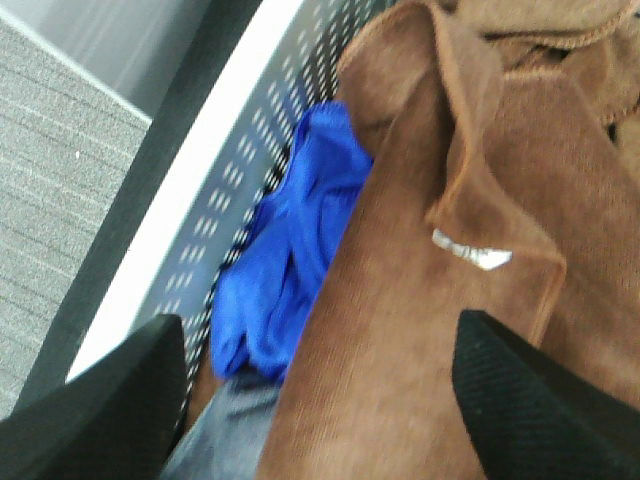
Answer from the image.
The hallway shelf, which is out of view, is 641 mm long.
Query: What's nearer the camera in this picture, the towel at (430, 301) or the basket wall at (221, 191)?
Result: the basket wall
Query: Okay, pixel (259, 267) versus pixel (304, 439): which one's closer to the camera?
Result: pixel (304, 439)
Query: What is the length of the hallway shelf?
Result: 641 mm
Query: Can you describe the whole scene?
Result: A basket with a pale rim and perforated side holds a large piece of brown fabric with a small white tag, next to crumpled bright blue cloth and some grey-blue fabric. Two dark gripper fingers reach in from the bottom corners. Outside the basket, on the left, is a grey striped surface.
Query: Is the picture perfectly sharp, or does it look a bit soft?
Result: It looks a bit soft, with fine details slightly blurred.
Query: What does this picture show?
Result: It shows a close view of brown and blue fabric in a perforated basket, with two dark gripper fingers at the lower edge.
Query: Which is further into the scene, pixel (403, 357) or pixel (486, 366)?
Result: pixel (403, 357)
Query: Say the depth of the blue cloth at (291, 251).
Result: 229 millimetres
